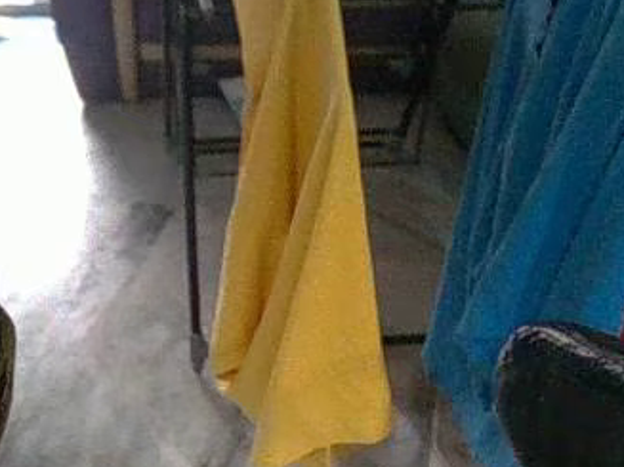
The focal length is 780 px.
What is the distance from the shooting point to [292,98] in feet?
2.232

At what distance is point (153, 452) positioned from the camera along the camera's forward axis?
107.8 cm

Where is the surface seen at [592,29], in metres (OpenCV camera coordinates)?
(0.227, -0.166, 0.684)

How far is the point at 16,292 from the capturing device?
1.364 meters

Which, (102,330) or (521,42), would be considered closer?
(521,42)

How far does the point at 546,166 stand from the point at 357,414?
26.4cm

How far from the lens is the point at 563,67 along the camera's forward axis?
724 millimetres

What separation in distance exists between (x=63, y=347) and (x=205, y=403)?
0.884 ft

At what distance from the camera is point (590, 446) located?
8.6 centimetres

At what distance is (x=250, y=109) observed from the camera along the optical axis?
71.9 centimetres

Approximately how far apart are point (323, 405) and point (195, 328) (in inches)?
22.77

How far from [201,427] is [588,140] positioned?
2.318ft

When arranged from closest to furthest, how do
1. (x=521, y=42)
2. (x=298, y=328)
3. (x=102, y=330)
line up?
1. (x=298, y=328)
2. (x=521, y=42)
3. (x=102, y=330)

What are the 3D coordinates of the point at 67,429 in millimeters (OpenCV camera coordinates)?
(-361, 290, 1100)

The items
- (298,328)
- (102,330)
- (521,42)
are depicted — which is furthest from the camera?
(102,330)

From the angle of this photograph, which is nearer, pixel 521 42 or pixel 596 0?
pixel 596 0

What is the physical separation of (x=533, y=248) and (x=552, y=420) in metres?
0.632

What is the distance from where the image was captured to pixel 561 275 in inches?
27.39

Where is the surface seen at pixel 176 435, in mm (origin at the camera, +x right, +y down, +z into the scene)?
(-199, 296, 1111)

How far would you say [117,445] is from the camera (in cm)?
108.5

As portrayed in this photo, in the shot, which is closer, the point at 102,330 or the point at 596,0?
the point at 596,0

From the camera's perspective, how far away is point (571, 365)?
0.091 metres

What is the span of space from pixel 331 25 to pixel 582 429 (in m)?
0.571
